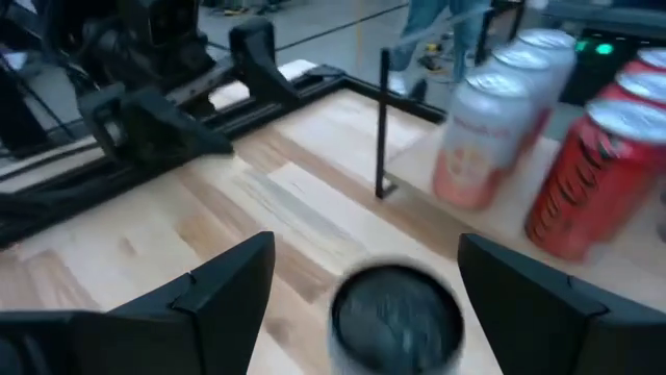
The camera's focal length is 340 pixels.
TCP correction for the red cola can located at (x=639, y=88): 0.220 meters right / 0.038 meters up.
